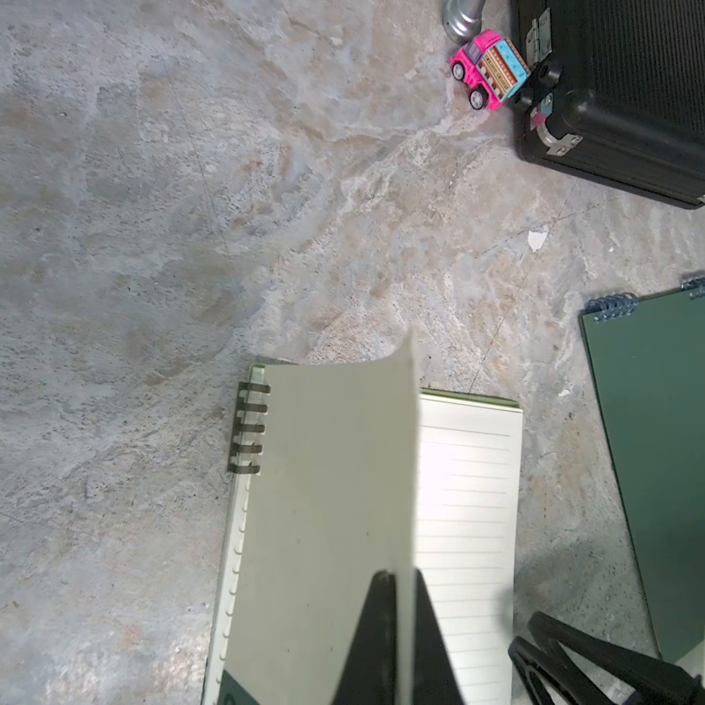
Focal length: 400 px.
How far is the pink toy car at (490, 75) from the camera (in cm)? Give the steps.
Physical size: about 4.6 cm
Endpoints: (465, 44), (509, 97)
Apparent size = sqrt((509 - 465)^2 + (97 - 44)^2) = 69 px
Depth = focal length * physical size / apparent size = 400 * 4.6 / 69 = 26.7 cm
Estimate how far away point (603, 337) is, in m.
0.319
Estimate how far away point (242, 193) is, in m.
0.229
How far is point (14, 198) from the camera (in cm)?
18.9
